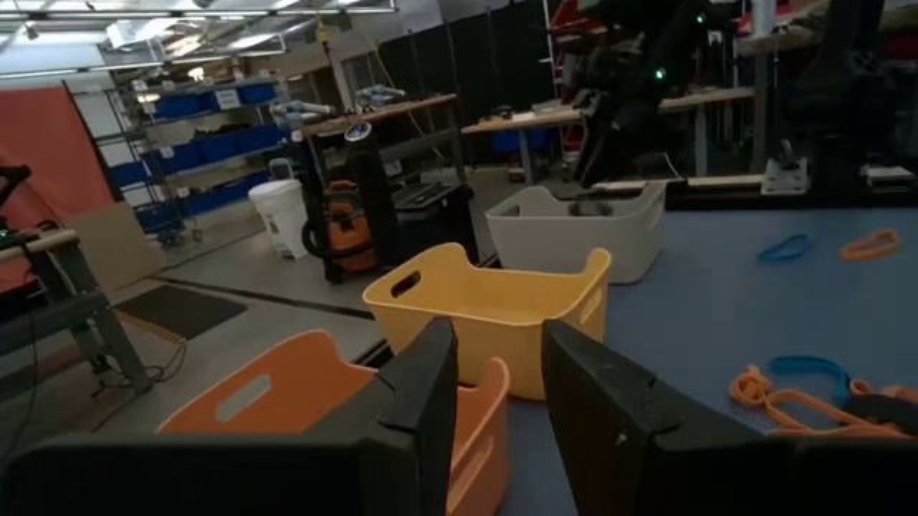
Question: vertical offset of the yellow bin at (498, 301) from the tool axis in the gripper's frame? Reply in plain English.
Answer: For the arm to point straight at the yellow bin at (498, 301), its up/down shift in the end effector's frame is 15.3 cm down.

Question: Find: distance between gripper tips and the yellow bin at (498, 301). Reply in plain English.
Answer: Roughly 38.7 cm.

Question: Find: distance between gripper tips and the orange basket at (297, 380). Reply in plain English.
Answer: Roughly 30.5 cm.

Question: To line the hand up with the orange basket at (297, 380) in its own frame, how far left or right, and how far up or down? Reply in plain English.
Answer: Move the gripper 14.2 cm left and 15.9 cm down.

